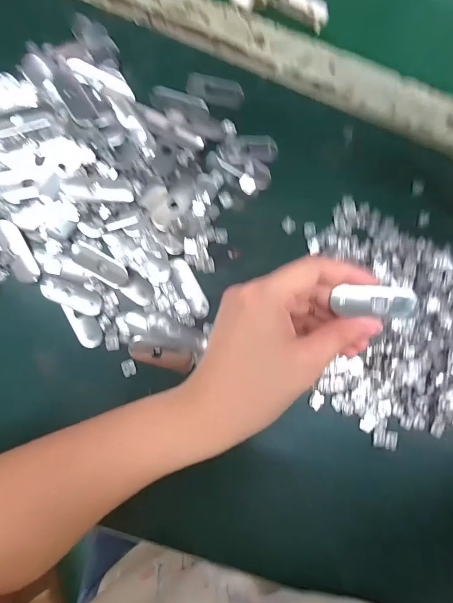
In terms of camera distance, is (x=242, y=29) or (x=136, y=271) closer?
(x=136, y=271)

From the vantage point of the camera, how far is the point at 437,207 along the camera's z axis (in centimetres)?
30.1

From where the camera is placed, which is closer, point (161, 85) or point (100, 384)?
point (100, 384)

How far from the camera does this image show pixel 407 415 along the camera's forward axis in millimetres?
282

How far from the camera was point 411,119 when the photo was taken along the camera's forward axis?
304 millimetres

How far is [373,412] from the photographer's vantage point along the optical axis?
0.28 meters

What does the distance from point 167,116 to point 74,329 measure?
193 millimetres

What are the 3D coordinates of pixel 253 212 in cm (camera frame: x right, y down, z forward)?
(2.3, -7.6, 28.9)

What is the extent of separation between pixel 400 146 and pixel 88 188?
27.5 centimetres

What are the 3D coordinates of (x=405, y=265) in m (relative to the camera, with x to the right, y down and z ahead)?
(0.154, -0.031, 0.291)

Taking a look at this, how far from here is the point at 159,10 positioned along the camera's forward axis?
11.60 inches

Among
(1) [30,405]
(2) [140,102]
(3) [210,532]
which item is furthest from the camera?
(3) [210,532]

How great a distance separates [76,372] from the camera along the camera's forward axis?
26.2 centimetres

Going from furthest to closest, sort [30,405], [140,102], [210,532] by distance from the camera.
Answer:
1. [210,532]
2. [140,102]
3. [30,405]

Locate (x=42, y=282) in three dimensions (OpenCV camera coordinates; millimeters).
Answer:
(-147, -15, 269)

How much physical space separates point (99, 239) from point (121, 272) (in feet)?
0.11

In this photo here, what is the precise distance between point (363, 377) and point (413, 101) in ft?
0.83

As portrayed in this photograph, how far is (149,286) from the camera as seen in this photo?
0.27 meters

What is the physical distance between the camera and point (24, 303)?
26.5 centimetres

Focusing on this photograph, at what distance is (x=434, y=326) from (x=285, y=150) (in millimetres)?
197

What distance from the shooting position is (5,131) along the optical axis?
0.25 meters

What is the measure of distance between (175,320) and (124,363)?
2.04 inches
